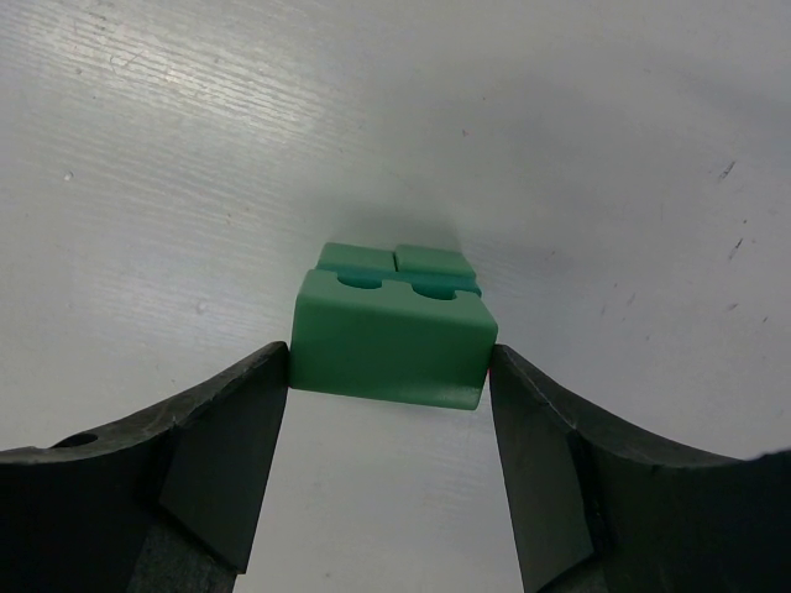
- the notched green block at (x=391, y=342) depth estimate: 5.5 inches
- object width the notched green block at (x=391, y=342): 1.5 inches
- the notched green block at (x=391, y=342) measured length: 2.3 inches
